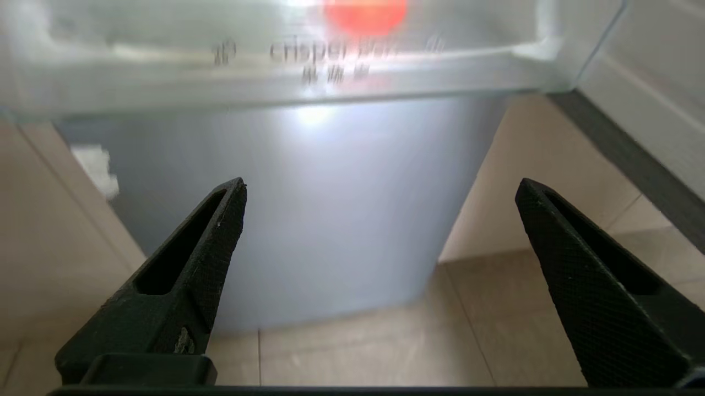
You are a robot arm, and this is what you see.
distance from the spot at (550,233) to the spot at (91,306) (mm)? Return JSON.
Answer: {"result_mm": 1113}
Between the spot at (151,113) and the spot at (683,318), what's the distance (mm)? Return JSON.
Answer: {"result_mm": 512}
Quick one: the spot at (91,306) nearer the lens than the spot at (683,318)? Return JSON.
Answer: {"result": false}
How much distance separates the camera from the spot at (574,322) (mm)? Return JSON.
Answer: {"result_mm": 89}
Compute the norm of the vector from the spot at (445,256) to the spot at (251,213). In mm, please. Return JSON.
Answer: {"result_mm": 682}
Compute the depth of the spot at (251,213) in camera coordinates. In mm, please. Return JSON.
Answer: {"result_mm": 634}
